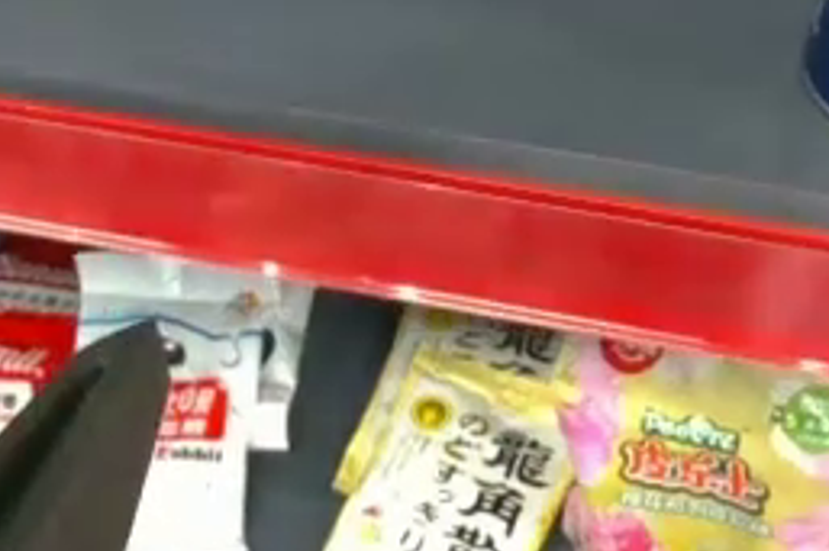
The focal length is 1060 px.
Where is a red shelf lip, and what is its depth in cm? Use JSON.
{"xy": [595, 262], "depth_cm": 29.1}
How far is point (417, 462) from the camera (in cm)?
67.9
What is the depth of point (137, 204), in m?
0.311
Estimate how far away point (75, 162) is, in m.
0.308
